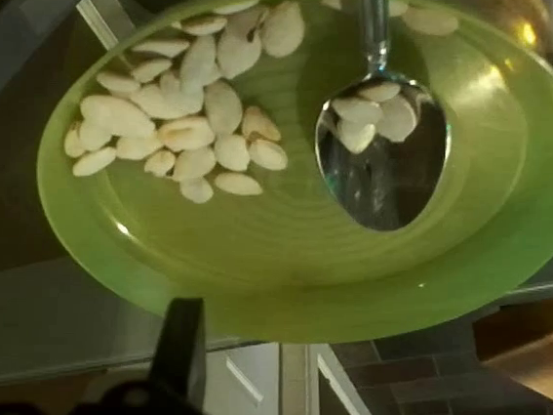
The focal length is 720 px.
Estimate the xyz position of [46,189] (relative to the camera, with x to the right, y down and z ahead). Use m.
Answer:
(-0.078, -0.006, 0.240)

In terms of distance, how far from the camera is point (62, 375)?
402 millimetres

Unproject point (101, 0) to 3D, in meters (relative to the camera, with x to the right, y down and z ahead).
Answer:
(-0.051, -0.060, 0.209)

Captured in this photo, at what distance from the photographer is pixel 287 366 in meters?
1.796

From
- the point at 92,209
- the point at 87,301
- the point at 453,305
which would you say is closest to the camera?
the point at 92,209

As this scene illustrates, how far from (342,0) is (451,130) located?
5.6cm

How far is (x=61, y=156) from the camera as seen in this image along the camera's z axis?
0.238m

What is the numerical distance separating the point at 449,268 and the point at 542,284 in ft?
0.192

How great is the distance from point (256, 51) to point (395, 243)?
0.113 metres

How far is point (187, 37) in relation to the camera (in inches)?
7.99

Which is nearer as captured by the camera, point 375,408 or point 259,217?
point 259,217

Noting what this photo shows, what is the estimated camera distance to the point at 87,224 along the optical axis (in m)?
0.265

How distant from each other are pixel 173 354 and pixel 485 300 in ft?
0.632

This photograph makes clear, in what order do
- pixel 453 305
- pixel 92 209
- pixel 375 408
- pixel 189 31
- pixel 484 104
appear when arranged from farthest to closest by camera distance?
pixel 375 408 > pixel 453 305 > pixel 92 209 > pixel 484 104 > pixel 189 31

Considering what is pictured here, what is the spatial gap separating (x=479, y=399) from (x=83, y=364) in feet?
6.719

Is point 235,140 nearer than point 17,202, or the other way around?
point 235,140

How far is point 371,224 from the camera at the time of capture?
0.828 ft

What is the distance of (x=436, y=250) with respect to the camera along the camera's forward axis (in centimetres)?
29.5

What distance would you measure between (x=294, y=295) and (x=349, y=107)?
12.7 cm

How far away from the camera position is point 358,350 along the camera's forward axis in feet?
6.434

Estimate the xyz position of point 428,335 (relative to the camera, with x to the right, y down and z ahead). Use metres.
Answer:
(0.402, 0.340, 1.890)

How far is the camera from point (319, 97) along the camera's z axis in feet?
0.744

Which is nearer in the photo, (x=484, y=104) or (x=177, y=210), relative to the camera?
(x=484, y=104)
